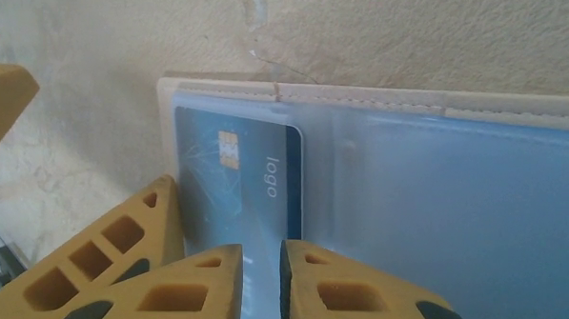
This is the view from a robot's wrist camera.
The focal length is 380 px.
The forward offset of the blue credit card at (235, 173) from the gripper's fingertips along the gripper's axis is 1.0 inches.
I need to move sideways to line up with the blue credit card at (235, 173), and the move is 0.3 inches to the left.
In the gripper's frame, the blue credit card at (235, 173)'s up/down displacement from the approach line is 0.3 inches up.
